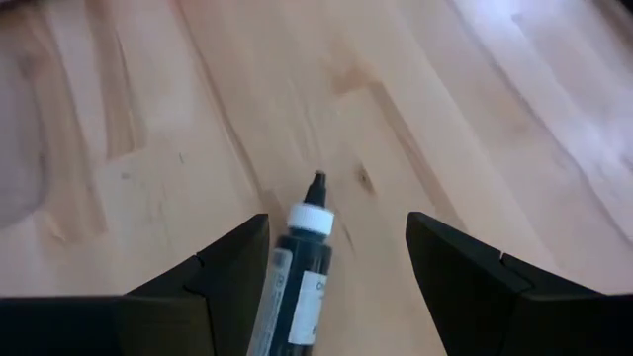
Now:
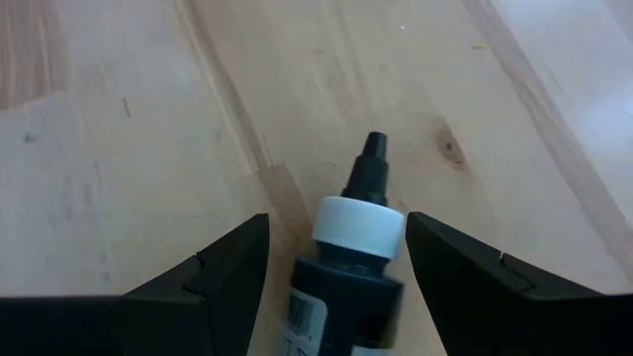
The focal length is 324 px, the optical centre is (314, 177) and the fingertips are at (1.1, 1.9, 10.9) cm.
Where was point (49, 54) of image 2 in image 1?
[135, 127]
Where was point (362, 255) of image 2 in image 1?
[313, 233]
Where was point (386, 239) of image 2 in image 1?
[326, 226]
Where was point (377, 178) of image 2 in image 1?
[320, 196]
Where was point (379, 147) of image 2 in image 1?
[321, 181]
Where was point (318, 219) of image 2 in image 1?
[290, 214]
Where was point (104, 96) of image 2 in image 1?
[167, 151]
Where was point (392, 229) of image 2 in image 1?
[328, 221]
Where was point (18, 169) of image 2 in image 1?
[119, 194]
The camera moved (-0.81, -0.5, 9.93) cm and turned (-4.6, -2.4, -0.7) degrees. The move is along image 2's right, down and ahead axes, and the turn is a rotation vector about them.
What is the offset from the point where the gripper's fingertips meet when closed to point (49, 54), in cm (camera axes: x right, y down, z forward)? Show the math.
In image 1: (135, 127)
Lens distortion: small
With the camera's turn undone = (135, 127) rotated by (4.6, 2.4, 0.7) degrees = (150, 99)
Shift in x = 150 - 49 = 101 px
Pixels from centre = 150 - 314 = -164 px
Depth = (focal length * move right - pixels from centre * move ahead) / shift = (324 * (-0.81) - (-164) * 9.93) / 101 = (-262.44 - (-1628.52)) / 101 = 1366.08 / 101 = 13.5 cm
Right of the camera: about -11.2 cm
Down from the camera: about -5.2 cm
Offset = (right, down, depth) - fingertips = (-11.2, -5.2, 13.5) - (1.1, 1.9, 10.9) = (-12.3, -7.1, 2.6) cm
Between the fingers? no
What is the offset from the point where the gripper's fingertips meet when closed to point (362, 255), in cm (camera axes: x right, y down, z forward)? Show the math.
In image 1: (313, 233)
Lens distortion: small
With the camera's turn undone = (313, 233) rotated by (4.6, 2.4, 0.7) degrees = (326, 207)
Shift in y = 207 - 255 = -48 px
Pixels from centre = 207 - 177 = 30 px
Depth = (focal length * move down - pixels from centre * move ahead) / shift = (324 * (-0.5) - 30 * 9.93) / (-48) = (-162 - 297.9) / (-48) = -459.9 / (-48) = 9.6 cm
Right of the camera = (x - centre x) * depth / focal length = (362 - 314) * 9.6 / 324 = 1.4 cm
Down from the camera = (y - centre y) * depth / focal length = (255 - 177) * 9.6 / 324 = 2.3 cm
Offset = (right, down, depth) - fingertips = (1.4, 2.3, 9.6) - (1.1, 1.9, 10.9) = (0.3, 0.4, -1.3) cm
Between the fingers? yes
